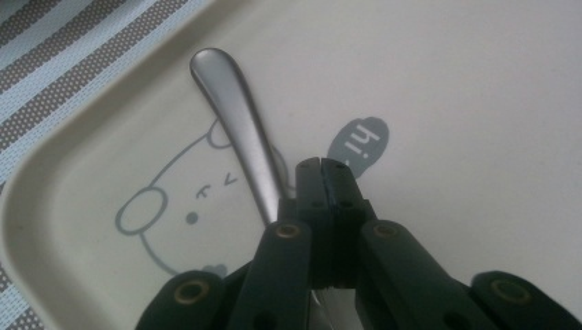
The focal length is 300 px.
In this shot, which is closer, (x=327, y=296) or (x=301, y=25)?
(x=327, y=296)

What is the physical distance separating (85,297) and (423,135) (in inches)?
5.53

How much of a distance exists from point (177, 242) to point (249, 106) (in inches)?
2.32

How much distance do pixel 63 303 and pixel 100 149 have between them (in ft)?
0.184

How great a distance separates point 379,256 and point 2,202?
0.416 feet

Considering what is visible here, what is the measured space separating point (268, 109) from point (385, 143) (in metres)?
0.049

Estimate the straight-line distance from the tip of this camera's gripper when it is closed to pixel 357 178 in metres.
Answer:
0.017

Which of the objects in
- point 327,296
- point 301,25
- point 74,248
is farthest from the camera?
point 301,25

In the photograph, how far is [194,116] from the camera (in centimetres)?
12.2

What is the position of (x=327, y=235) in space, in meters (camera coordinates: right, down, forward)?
(0.009, 0.018, 0.076)

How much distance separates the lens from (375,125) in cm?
12.1

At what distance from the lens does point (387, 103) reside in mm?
123

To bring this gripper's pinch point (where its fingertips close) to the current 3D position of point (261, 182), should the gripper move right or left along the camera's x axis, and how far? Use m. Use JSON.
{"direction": "left", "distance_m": 0.020}

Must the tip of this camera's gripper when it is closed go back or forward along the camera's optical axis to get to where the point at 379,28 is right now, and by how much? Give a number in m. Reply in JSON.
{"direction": "forward", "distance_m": 0.018}

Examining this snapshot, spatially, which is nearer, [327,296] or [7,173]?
[327,296]

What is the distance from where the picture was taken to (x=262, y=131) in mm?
119

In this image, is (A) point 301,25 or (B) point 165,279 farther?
(A) point 301,25

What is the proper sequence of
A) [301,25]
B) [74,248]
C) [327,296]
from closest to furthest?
1. [327,296]
2. [74,248]
3. [301,25]

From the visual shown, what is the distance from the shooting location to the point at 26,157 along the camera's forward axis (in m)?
0.108

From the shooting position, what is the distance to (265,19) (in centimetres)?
13.3

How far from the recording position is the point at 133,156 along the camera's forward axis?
0.388 ft

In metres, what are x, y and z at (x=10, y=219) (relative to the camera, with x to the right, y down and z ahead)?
(-0.099, 0.019, 0.104)

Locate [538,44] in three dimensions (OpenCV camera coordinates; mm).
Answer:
(109, -53, 130)

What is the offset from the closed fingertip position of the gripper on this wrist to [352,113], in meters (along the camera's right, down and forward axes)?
(0.015, -0.029, 0.009)

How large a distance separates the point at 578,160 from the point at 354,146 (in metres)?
0.089

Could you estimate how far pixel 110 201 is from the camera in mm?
114

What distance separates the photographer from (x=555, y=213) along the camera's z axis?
11.3 cm
